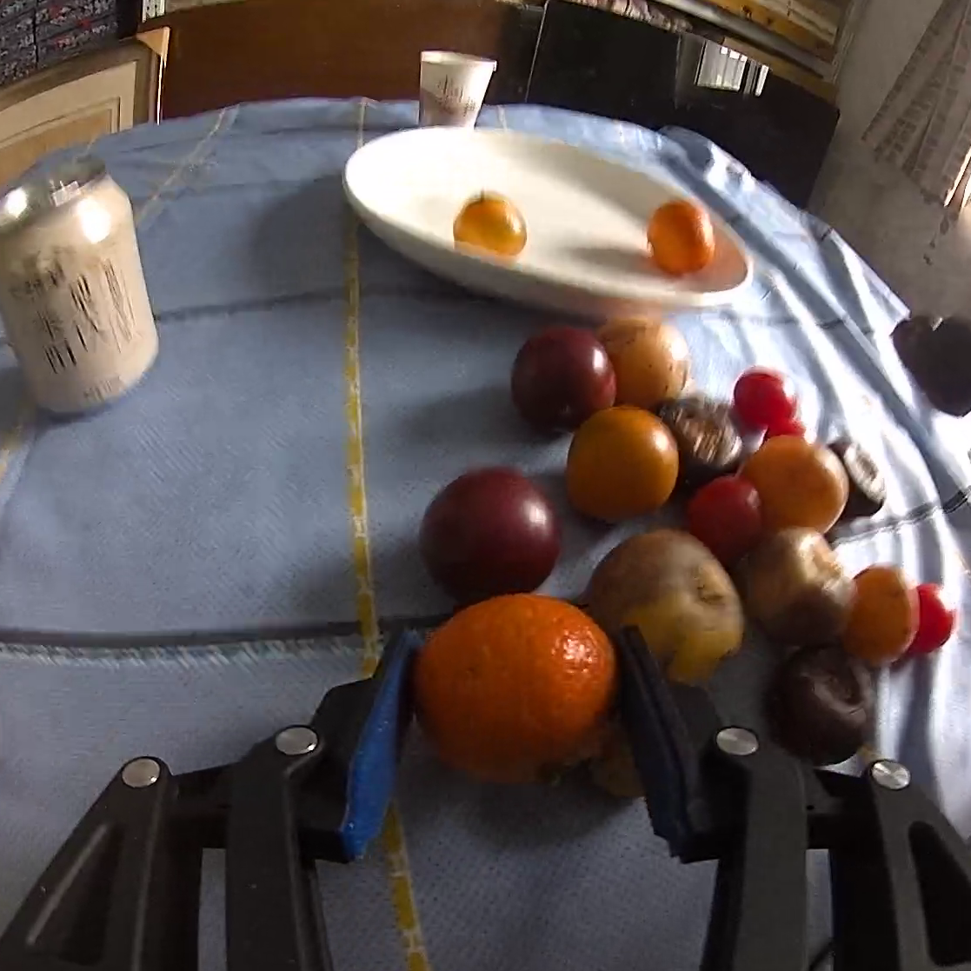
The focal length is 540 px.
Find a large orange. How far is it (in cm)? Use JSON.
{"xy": [515, 679], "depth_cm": 9.8}
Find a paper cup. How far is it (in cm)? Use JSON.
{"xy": [452, 78], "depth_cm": 36.4}
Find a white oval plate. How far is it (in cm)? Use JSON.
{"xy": [588, 208], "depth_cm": 34.9}
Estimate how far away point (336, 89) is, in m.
0.89
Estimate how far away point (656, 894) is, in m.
0.11
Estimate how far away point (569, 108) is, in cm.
100.8
